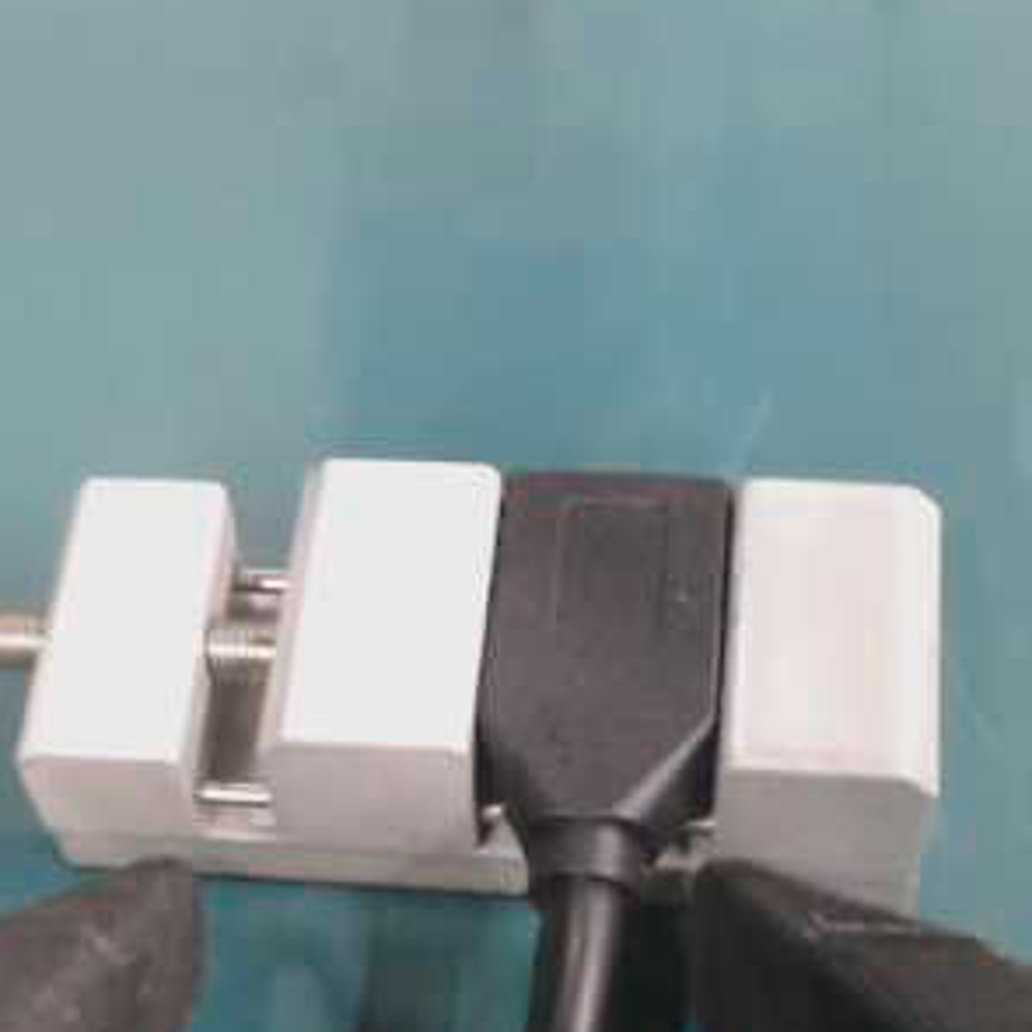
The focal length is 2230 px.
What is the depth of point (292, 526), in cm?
18.8
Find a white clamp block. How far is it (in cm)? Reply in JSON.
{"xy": [823, 795], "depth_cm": 14.3}
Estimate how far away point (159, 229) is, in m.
0.205
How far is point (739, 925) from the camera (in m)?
0.144
